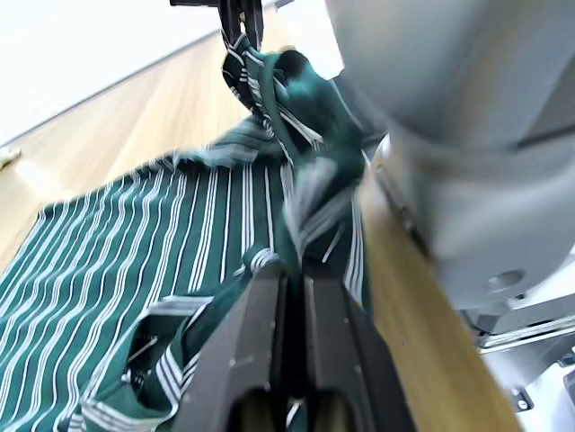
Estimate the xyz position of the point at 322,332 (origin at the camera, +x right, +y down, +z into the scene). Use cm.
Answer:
(0.7, 2.2, 6.1)

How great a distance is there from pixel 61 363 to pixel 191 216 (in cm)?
13.4

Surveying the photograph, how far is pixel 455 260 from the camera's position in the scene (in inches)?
5.84

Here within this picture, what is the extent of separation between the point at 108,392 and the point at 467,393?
16.9 centimetres

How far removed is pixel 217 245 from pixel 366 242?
0.362 feet

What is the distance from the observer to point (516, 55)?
7.4 centimetres

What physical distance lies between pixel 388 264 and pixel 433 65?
0.309 ft

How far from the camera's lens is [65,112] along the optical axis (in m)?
0.712

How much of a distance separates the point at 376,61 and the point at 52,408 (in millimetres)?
250

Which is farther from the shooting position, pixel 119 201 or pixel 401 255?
pixel 119 201

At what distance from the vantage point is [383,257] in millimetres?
152

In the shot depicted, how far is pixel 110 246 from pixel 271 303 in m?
0.243

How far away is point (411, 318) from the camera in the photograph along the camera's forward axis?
5.02 inches

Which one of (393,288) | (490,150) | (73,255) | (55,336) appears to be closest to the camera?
(490,150)

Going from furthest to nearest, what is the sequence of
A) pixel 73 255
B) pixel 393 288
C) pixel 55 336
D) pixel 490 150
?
pixel 73 255
pixel 55 336
pixel 393 288
pixel 490 150

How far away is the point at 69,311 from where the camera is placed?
0.210 metres

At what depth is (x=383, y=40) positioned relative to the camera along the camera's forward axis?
0.089m

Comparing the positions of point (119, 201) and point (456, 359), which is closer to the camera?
point (456, 359)

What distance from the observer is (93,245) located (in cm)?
26.2

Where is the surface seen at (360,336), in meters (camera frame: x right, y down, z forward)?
(0.016, 0.023, 0.062)

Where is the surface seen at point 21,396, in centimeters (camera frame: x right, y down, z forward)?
(-17.9, 10.7, 17.4)

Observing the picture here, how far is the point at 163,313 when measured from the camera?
155mm

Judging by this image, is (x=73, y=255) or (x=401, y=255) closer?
(x=401, y=255)
